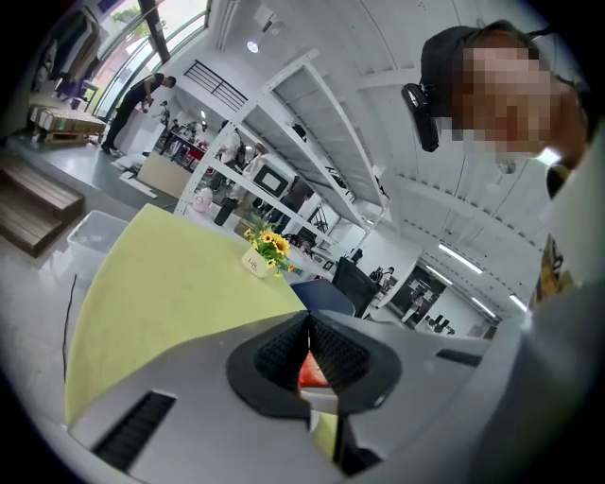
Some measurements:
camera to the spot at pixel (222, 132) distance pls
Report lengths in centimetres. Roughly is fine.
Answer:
56 centimetres.
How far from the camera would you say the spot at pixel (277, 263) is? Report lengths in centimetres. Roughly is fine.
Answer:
52 centimetres.
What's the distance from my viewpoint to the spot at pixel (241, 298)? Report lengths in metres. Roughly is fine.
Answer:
0.37 metres.
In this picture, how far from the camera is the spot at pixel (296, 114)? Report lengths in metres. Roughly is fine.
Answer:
1.15 metres.
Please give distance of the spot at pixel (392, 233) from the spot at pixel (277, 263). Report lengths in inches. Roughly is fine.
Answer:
209 inches.
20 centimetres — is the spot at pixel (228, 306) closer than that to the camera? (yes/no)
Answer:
No.
